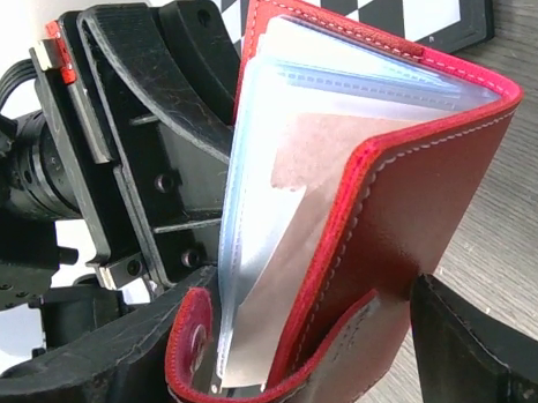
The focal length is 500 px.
the wallet @ (403,186) from gripper fingertips: 5.7 centimeters
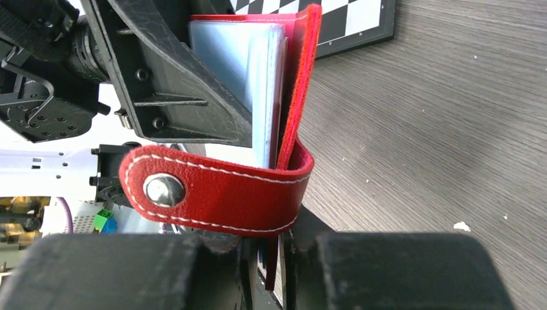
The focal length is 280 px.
the chessboard @ (358,19) from gripper fingertips: 21.5 centimeters
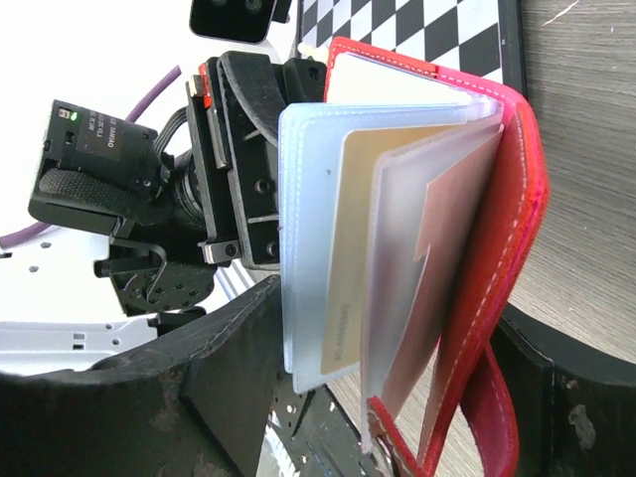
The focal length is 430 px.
the chessboard @ (457,34) from gripper fingertips: 25.6 centimeters
